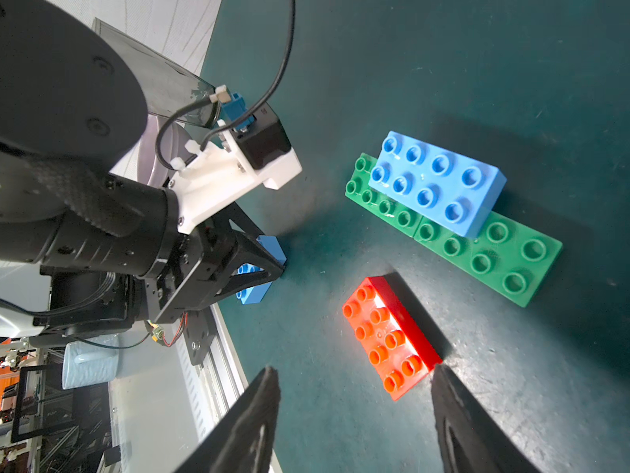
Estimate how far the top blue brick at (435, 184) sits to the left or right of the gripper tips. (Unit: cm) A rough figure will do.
4 right
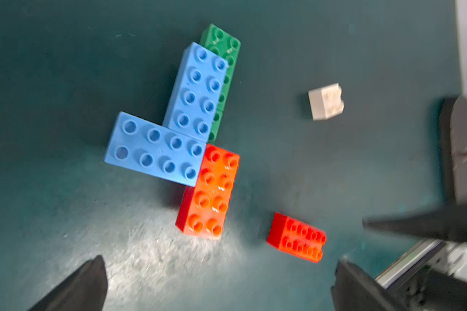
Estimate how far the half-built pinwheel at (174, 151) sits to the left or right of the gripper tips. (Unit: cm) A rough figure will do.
3 left
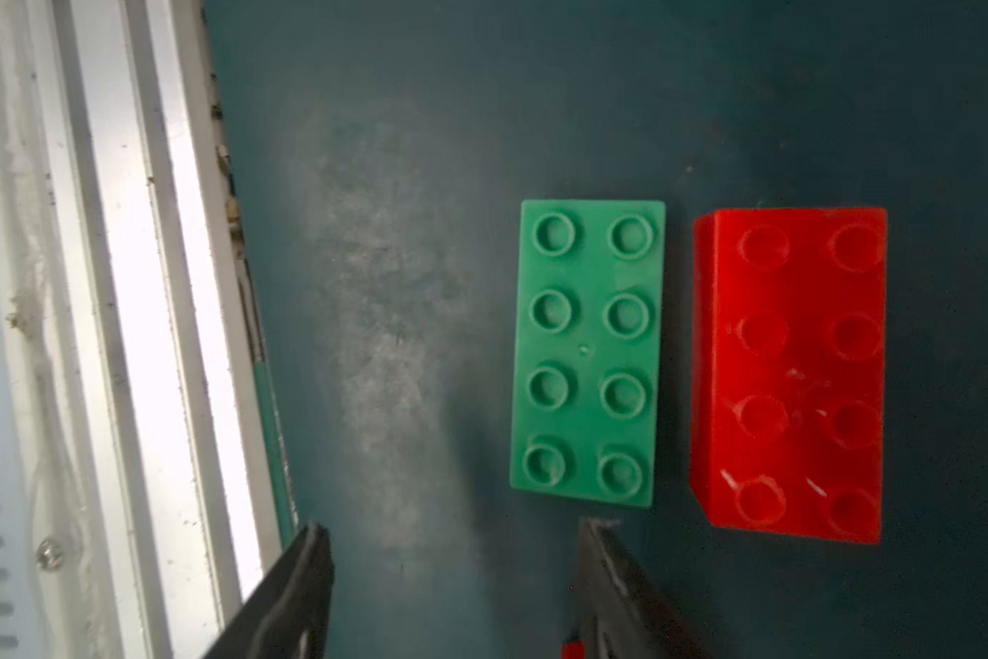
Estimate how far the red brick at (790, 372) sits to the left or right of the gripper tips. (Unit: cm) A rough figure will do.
7 right
